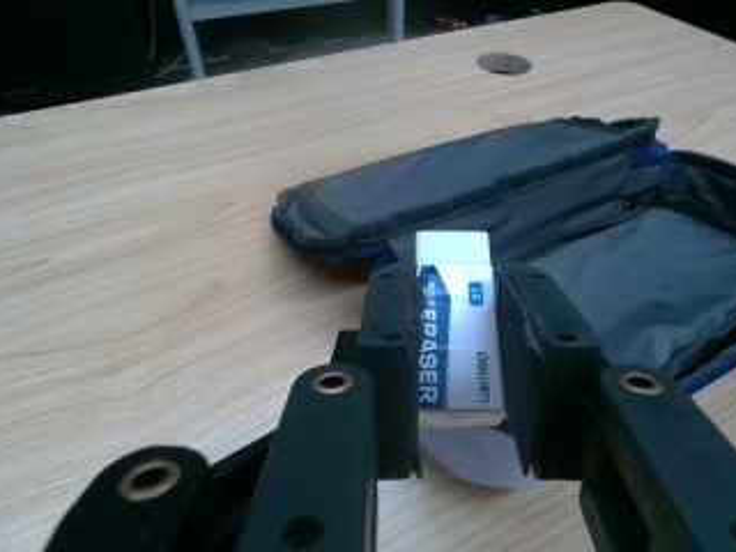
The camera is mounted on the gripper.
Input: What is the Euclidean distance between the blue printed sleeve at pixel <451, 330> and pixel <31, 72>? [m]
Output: 1.748 metres
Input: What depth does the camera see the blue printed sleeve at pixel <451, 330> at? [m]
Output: 0.102 metres
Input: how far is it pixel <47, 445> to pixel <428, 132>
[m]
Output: 0.287 metres
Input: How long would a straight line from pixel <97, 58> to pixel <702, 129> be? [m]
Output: 1.490 metres
